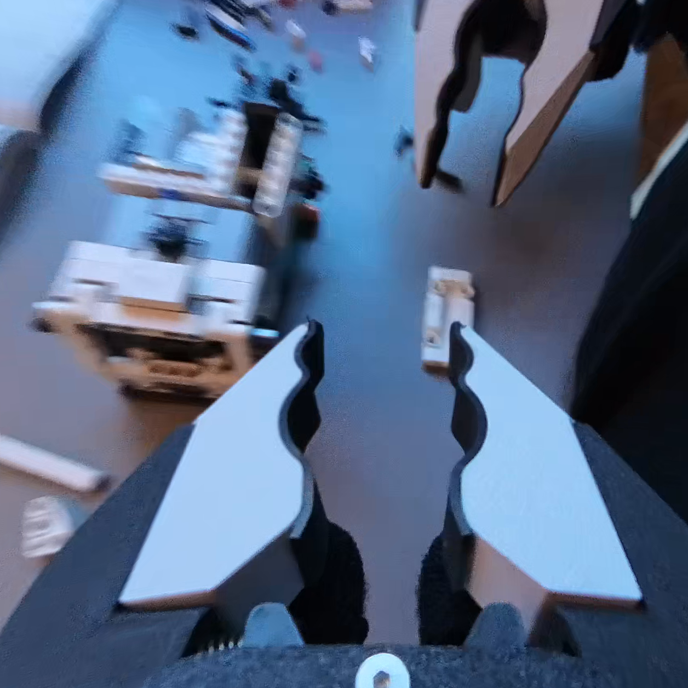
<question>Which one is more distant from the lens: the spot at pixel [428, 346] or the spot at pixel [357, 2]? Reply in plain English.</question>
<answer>Looks like the spot at pixel [357, 2].</answer>
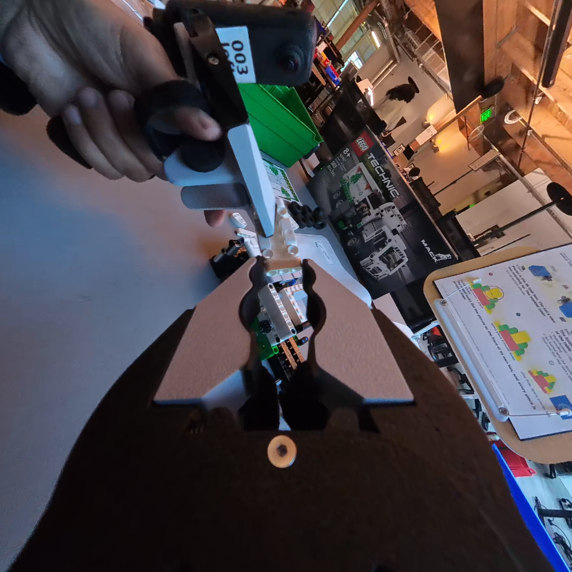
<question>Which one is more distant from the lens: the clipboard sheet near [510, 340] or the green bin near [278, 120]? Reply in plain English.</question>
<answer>Looks like the green bin.</answer>
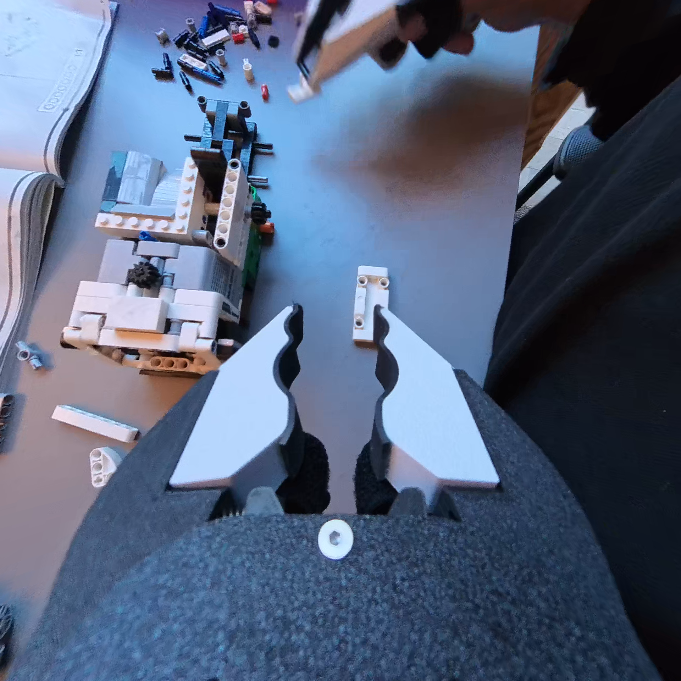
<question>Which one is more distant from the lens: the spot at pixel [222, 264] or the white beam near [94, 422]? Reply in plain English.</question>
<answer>Looks like the white beam near [94, 422].</answer>
